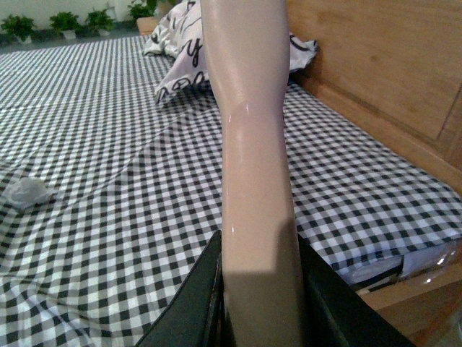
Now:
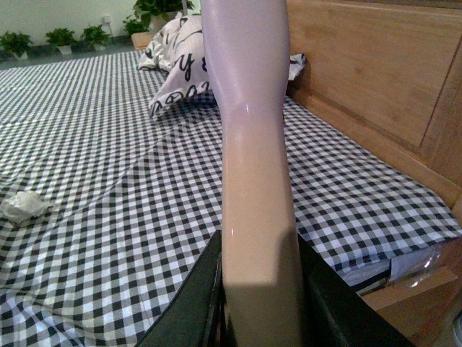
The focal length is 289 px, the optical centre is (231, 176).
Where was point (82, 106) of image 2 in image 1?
[87, 92]
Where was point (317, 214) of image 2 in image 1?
[328, 207]
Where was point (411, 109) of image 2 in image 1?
[429, 100]
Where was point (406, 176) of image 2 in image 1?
[420, 169]
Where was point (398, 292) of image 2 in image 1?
[407, 289]
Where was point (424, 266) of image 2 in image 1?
[438, 263]
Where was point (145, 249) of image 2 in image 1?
[151, 239]
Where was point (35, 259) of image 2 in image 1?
[39, 246]
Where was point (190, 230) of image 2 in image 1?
[197, 220]
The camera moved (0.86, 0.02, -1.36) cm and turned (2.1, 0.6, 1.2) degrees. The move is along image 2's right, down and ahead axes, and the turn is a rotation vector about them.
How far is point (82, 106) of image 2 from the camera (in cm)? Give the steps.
Match in image 1: (87, 92)
Lens distortion: small
Corrected for the turn = (87, 92) rotated by (-2.1, -0.6, -1.2) degrees = (83, 106)
Disparity in x = 83 - 82 = 1 px, too small to triangulate
Depth by eye: about 85.9 cm
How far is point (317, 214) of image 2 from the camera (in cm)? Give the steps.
Match in image 1: (328, 207)
Lens distortion: small
Corrected for the turn = (328, 207) rotated by (-2.1, -0.6, -1.2) degrees = (326, 216)
Disparity in x = 326 - 317 = 9 px, too small to triangulate
Depth by eye: about 42.4 cm
